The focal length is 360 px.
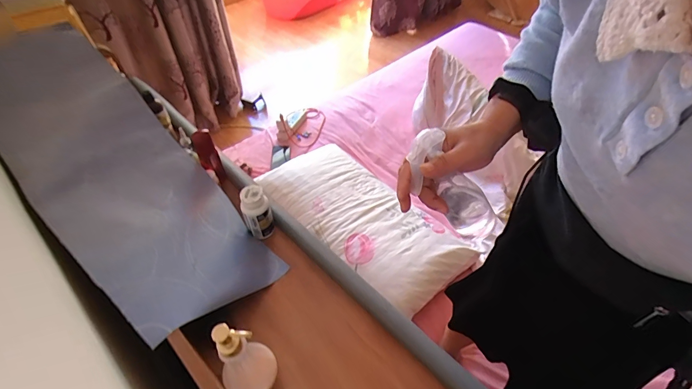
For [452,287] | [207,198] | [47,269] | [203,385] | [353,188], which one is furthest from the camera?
[353,188]

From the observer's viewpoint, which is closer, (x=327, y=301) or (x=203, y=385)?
(x=203, y=385)

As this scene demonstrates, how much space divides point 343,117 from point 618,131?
57.89 inches

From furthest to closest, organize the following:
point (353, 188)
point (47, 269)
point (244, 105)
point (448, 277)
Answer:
1. point (244, 105)
2. point (353, 188)
3. point (448, 277)
4. point (47, 269)

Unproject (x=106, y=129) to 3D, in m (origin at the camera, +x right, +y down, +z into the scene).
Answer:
(-0.462, -0.126, 0.701)

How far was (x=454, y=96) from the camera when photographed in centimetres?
138.6

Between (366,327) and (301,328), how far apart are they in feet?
0.360

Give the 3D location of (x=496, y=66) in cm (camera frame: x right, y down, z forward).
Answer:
(83.4, -71.3, 202.3)

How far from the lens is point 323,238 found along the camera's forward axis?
1122 millimetres

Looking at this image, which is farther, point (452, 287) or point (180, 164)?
point (452, 287)

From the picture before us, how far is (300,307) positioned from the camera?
61.8 centimetres

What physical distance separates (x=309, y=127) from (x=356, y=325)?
3.915ft

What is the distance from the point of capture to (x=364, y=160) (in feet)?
5.253

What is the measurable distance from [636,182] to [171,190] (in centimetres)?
67.9

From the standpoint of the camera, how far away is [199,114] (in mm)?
2014

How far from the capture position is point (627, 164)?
239 mm

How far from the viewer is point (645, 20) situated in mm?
189

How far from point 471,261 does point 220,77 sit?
1687 millimetres

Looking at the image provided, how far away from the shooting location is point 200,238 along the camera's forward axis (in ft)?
2.021

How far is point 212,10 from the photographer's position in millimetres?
1778

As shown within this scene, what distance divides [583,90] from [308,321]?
0.503 metres

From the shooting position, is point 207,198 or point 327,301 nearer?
point 327,301

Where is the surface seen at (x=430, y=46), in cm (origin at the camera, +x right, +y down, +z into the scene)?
(49.0, -86.3, 211.1)
